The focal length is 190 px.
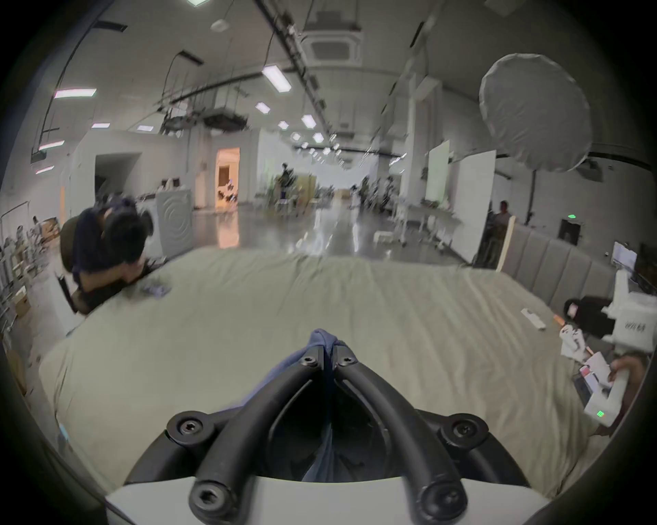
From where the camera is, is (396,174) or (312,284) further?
(396,174)

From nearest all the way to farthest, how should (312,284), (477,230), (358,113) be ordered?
(312,284)
(477,230)
(358,113)

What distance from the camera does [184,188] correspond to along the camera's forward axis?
1.940 meters

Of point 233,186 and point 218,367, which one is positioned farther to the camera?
point 233,186

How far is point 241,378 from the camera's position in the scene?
1.048ft

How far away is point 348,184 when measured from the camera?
7.059 m

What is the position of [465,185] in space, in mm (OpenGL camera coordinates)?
(2417, 1377, -2710)

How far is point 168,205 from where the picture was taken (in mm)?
1728

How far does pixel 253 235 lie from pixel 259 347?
3296mm

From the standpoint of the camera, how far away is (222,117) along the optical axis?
4551 millimetres

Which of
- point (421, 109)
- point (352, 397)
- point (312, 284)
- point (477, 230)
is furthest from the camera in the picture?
point (421, 109)

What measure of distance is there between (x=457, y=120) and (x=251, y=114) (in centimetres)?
762.0

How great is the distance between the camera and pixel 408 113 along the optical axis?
17.233 ft

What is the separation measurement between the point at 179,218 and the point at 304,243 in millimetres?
1887

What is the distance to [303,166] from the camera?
687.8 cm

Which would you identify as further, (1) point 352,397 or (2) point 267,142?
(2) point 267,142

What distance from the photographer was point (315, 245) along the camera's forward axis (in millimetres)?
3010

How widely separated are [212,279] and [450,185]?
4.362 m

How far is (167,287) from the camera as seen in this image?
0.576 m

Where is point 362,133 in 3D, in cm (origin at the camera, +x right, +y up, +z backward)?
(131.9, 503.7, -640.1)

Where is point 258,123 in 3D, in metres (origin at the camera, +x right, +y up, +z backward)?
(-2.810, 5.561, -6.141)

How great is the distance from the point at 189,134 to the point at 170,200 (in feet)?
20.069

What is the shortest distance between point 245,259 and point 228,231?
3.208 meters
